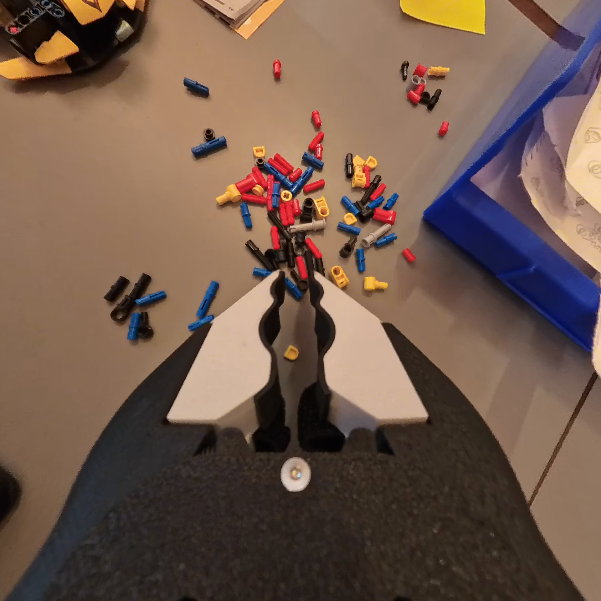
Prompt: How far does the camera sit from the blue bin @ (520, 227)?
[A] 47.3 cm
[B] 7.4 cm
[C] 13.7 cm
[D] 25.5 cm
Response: C

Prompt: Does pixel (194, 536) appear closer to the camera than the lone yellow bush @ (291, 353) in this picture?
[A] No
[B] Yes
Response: B

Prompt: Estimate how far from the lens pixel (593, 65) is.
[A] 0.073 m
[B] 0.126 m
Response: B

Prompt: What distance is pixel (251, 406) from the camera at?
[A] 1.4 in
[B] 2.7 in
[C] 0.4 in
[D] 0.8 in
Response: B

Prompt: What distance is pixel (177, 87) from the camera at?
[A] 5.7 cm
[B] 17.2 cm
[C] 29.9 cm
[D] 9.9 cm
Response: B

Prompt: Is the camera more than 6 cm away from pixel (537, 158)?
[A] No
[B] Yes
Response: B

